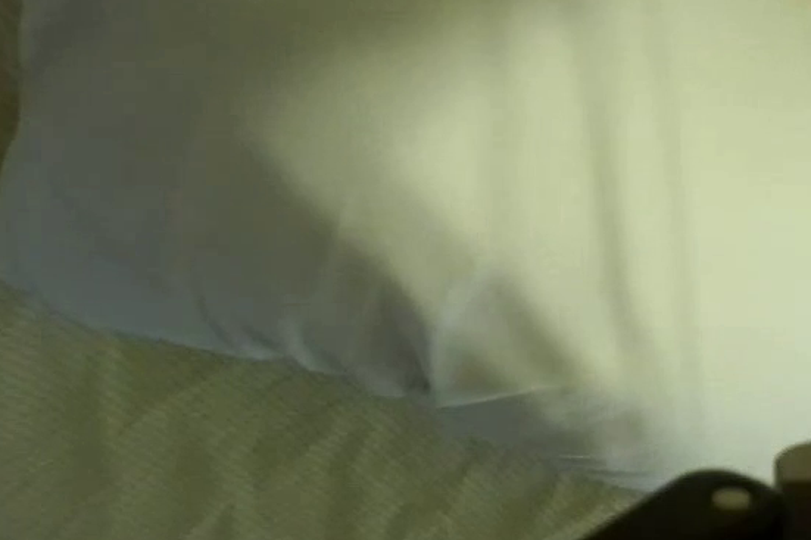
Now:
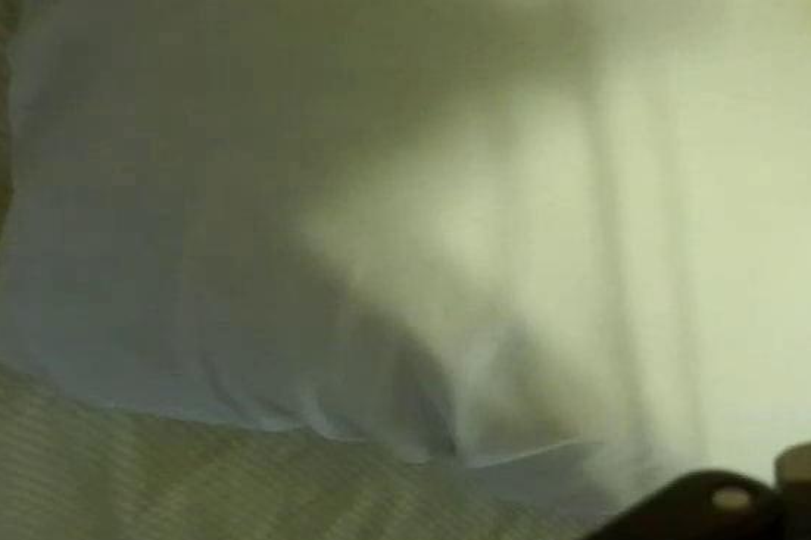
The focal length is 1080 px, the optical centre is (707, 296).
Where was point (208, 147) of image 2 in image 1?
[210, 89]
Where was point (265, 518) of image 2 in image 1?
[243, 441]
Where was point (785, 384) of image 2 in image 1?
[745, 347]
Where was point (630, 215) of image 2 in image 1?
[608, 179]
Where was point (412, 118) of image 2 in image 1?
[406, 75]
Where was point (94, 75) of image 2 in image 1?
[104, 13]
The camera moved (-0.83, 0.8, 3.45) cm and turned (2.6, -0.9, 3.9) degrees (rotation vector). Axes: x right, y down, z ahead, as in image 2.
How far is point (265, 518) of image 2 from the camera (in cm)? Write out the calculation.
Same point in image 1: (243, 441)
Lens distortion: small
Without the rotation = (243, 441) rotated by (-2.6, 0.9, -3.9) degrees = (272, 521)
Parallax in x = 272 - 265 = 7 px, too small to triangulate
Estimated depth ≈ 80.9 cm
